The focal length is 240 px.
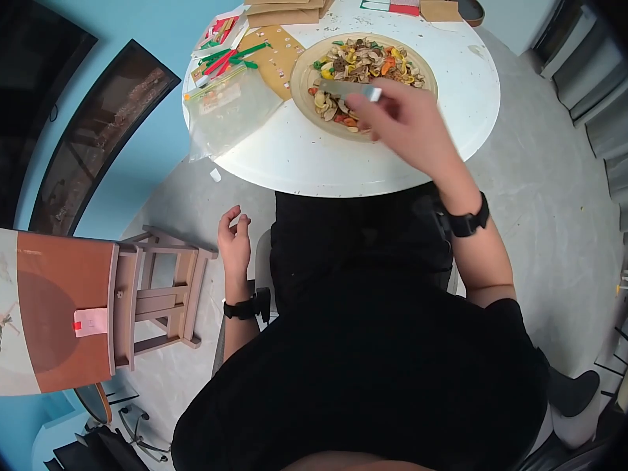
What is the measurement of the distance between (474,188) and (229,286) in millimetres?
432

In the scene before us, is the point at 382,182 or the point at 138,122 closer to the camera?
the point at 382,182

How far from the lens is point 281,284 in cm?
61.4

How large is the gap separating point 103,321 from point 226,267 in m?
0.62

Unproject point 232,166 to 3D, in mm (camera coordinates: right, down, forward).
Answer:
(-169, -146, 471)

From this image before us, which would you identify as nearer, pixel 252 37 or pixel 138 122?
pixel 252 37

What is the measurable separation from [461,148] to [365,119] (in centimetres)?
30.7

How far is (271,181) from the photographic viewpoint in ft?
1.50

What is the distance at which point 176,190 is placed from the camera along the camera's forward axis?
3.937ft

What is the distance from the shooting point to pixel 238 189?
1.14m

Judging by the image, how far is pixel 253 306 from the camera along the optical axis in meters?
0.45

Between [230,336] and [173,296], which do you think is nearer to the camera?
[230,336]

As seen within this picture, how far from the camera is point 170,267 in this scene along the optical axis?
1.37m

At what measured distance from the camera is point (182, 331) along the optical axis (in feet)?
3.44

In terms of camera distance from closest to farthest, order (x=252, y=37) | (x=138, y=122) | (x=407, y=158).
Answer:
1. (x=407, y=158)
2. (x=252, y=37)
3. (x=138, y=122)

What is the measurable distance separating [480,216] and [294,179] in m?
0.33

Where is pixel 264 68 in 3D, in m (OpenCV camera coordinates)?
(-0.117, -0.413, 0.480)

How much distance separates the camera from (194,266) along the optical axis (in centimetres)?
105.1

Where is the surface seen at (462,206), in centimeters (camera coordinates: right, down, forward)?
(17.3, -3.4, 23.9)

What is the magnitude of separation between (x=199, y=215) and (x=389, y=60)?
1.15 metres

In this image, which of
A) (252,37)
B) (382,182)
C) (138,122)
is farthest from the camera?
(138,122)

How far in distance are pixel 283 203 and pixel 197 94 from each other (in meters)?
0.37

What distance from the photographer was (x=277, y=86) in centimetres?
46.7
